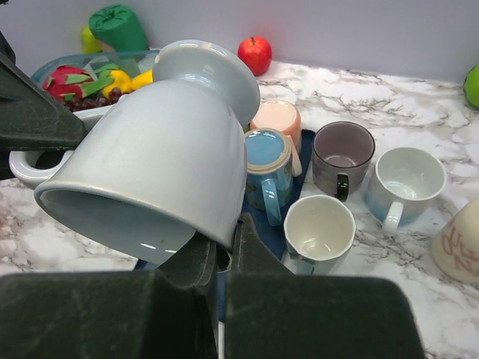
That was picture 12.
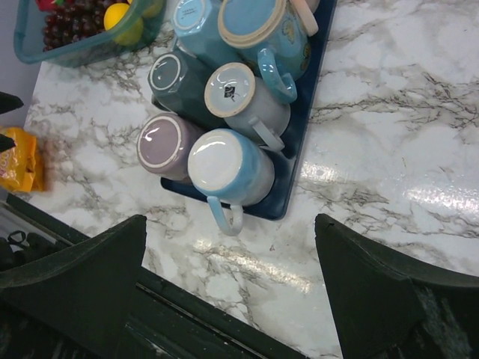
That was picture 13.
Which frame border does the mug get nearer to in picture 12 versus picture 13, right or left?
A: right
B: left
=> A
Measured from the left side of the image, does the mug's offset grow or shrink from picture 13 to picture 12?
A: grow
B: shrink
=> A
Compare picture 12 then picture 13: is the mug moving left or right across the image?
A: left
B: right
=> A
